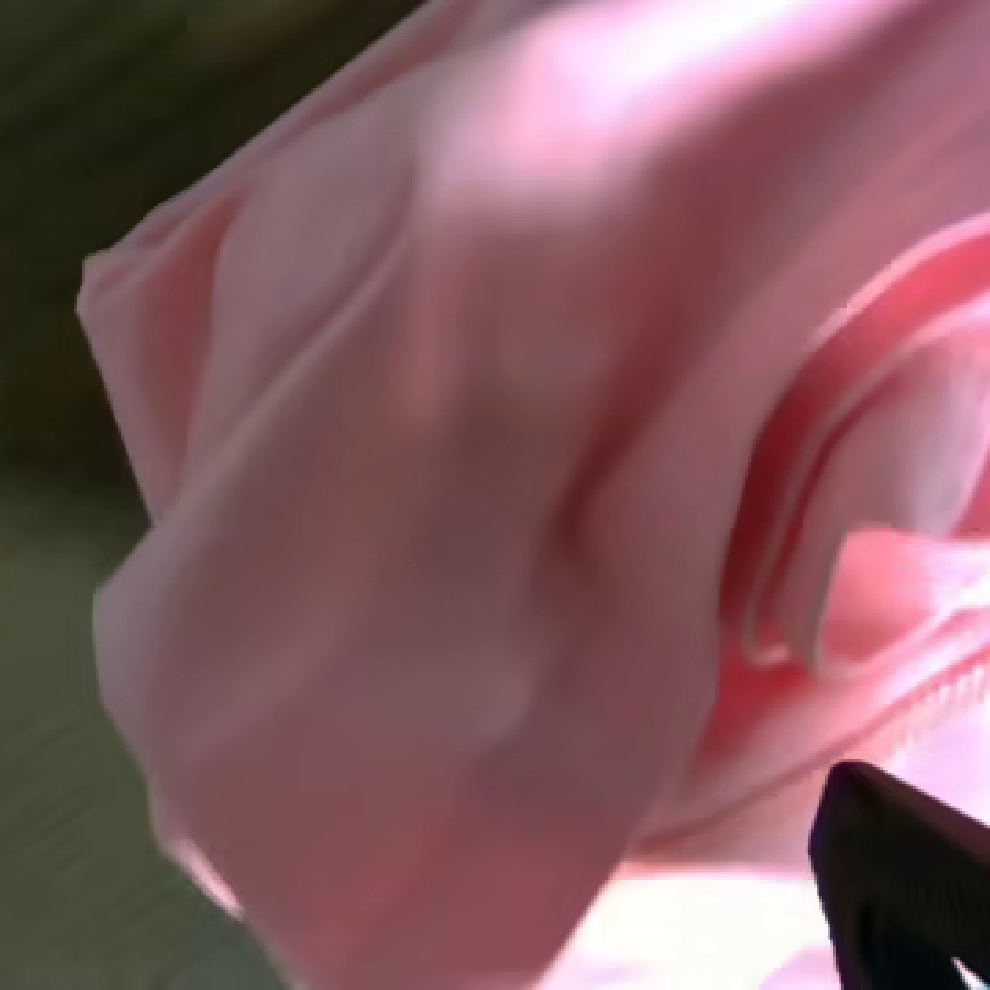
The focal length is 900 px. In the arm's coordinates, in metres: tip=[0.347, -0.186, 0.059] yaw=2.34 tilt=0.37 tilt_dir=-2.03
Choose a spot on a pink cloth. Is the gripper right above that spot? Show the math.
Pink cloth: at (672, 353)
Where the gripper would land: (370, 786)
Offset right in the picture ≈ 0.032 m
Offset up in the picture ≈ 0.049 m
Picture right, in the arm's axes = (cos(yaw), sin(yaw)) = (cos(2.34), sin(2.34)) = (-0.696, 0.718)
Picture up, in the arm's axes = (-sin(yaw), cos(yaw)) = (-0.718, -0.696)
Move = offset right × picture right + offset up × picture up = 0.032 × (-0.696, 0.718) + 0.049 × (-0.718, -0.696) = (-0.057, -0.011) m
Goal = tip + move = (0.347, -0.186) + (-0.057, -0.011) = (0.290, -0.197) m
Distance to move = √((-0.057)² + (-0.011)²) = 0.058 m
Lined up (within 0.02 m)? 0.058 ≥ 0.02, so no
